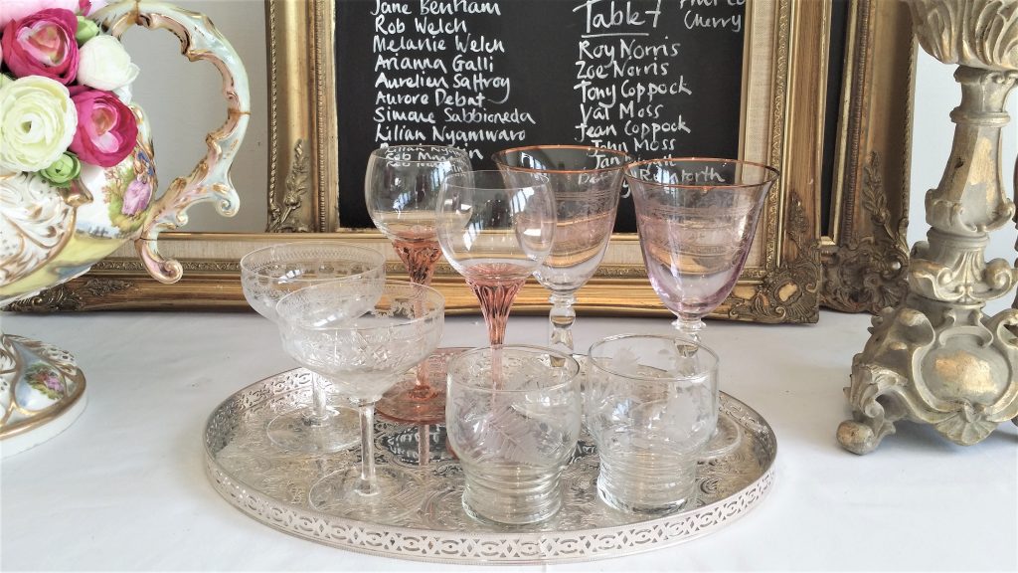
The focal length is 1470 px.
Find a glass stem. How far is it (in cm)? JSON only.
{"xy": [420, 276], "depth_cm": 99.5}
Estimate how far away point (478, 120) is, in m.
1.183
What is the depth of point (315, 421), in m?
0.960
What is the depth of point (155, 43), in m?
1.274
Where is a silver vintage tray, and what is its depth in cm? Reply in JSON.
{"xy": [440, 473], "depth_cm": 88.2}
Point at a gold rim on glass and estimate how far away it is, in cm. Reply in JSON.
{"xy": [535, 147], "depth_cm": 96.6}
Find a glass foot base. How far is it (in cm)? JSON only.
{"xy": [373, 503], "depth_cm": 84.5}
